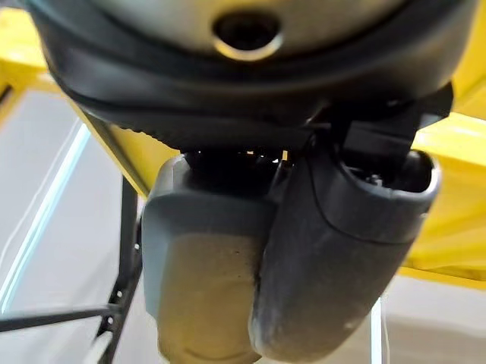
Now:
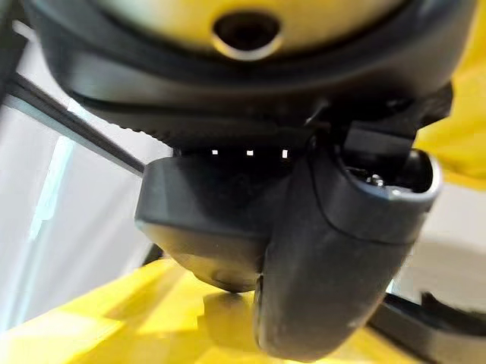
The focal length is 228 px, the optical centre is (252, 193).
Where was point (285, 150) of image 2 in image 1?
on the gripper
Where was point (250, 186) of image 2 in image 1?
moved
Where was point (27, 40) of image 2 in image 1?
out of view
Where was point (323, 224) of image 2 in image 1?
on the gripper
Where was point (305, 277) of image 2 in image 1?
on the gripper
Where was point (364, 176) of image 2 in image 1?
on the gripper
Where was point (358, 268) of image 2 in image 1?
on the gripper
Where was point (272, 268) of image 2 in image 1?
on the gripper
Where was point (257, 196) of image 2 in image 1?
moved
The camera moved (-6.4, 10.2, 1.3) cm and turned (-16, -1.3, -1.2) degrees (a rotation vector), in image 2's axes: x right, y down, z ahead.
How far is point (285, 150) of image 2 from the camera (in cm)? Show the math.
In image 1: it moves with the camera, so can't triangulate
Depth ≈ 8.1 cm
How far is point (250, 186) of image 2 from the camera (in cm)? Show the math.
In image 1: it moved, so can't triangulate
Depth ≈ 9.0 cm
